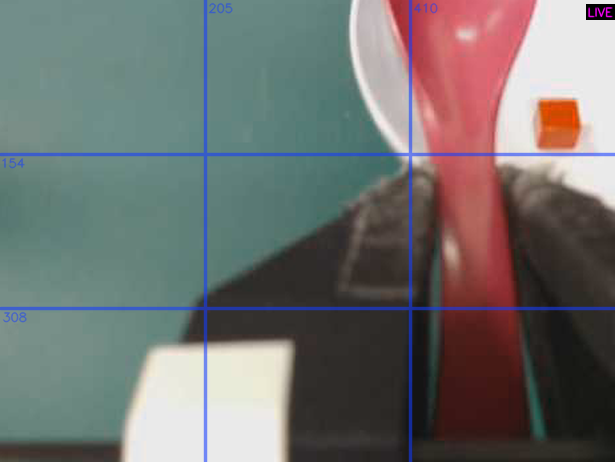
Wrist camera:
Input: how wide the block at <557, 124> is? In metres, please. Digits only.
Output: 0.017
